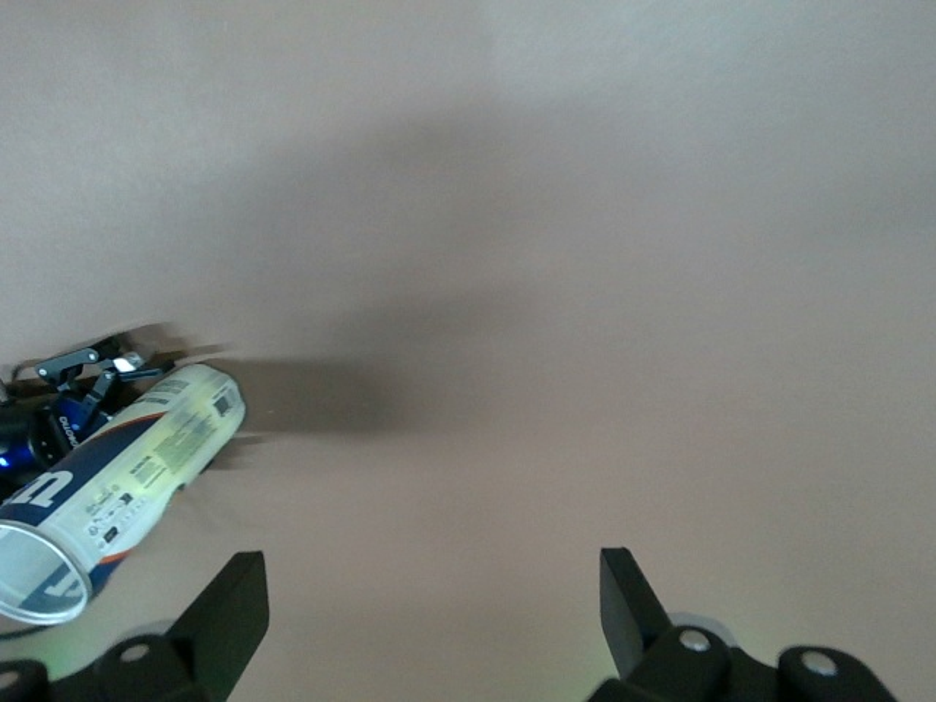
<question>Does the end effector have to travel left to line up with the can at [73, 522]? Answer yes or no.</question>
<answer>yes</answer>
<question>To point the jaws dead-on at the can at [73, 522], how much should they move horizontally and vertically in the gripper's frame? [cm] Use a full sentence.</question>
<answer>The alignment correction needed for the can at [73, 522] in the gripper frame is 20.6 cm left and 5.0 cm down.</answer>
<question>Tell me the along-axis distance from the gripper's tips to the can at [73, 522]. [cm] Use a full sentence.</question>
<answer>In the gripper's forward direction, the gap from the tips to the can at [73, 522] measures 14.1 cm.</answer>
